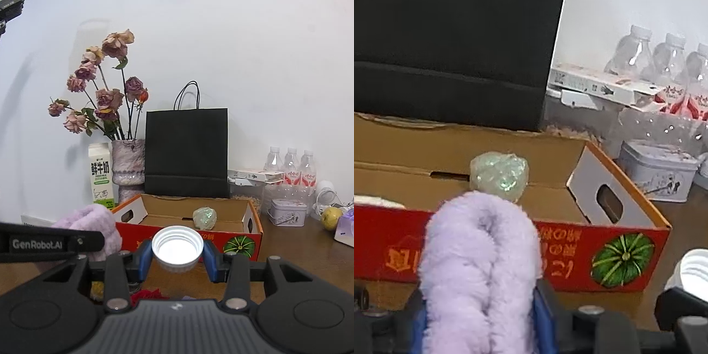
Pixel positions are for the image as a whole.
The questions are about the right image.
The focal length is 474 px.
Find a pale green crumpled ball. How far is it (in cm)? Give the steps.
Position in the image: (499, 175)
Edge pixels: (470, 164), (528, 182)
Apparent span = √((528 - 470)² + (182 - 164)²) = 61 px
Real span ≈ 6.7 cm
Distance from the camera = focal length × real span / apparent span = 474 × 6.7 / 61 = 52.1 cm
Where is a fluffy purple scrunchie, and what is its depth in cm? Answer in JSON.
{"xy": [482, 298], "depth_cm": 12.5}
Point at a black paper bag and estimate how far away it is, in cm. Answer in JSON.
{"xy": [454, 25], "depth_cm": 53.7}
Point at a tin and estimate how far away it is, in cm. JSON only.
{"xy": [656, 171], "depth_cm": 61.6}
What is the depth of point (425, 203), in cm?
51.3
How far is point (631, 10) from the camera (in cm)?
65.9
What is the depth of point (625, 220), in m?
0.461
